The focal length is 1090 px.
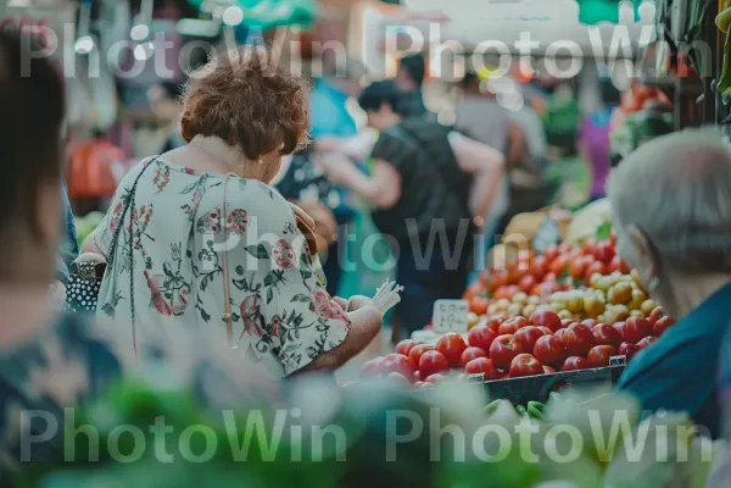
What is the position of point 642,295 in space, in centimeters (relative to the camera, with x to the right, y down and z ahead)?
(97, 18, 382)

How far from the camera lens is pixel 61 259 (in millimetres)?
2766

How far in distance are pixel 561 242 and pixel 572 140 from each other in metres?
1.13

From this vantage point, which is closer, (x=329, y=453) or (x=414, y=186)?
(x=329, y=453)

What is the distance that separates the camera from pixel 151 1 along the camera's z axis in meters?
6.52

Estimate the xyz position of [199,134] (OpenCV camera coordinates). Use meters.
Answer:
(-0.36, -0.24, 2.37)

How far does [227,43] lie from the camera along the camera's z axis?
6.27m

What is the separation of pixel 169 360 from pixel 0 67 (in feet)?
1.11

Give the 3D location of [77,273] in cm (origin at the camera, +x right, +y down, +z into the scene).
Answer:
(-69, 7, 261)

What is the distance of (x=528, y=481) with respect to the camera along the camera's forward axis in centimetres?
111

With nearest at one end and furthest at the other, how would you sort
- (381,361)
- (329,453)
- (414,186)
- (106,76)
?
(329,453) < (381,361) < (414,186) < (106,76)

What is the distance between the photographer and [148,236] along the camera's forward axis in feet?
7.45

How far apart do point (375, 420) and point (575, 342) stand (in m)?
2.21

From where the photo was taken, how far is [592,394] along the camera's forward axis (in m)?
1.34

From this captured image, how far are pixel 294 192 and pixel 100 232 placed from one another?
256 centimetres

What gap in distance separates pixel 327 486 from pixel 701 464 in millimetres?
427

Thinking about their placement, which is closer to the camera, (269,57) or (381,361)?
(269,57)

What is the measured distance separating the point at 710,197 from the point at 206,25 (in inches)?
206

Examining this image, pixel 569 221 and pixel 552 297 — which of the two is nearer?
pixel 552 297

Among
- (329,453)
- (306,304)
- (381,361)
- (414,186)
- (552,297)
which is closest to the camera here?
(329,453)

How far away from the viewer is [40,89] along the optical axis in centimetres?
112

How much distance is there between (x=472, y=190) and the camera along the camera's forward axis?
550 centimetres

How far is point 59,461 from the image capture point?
3.49ft
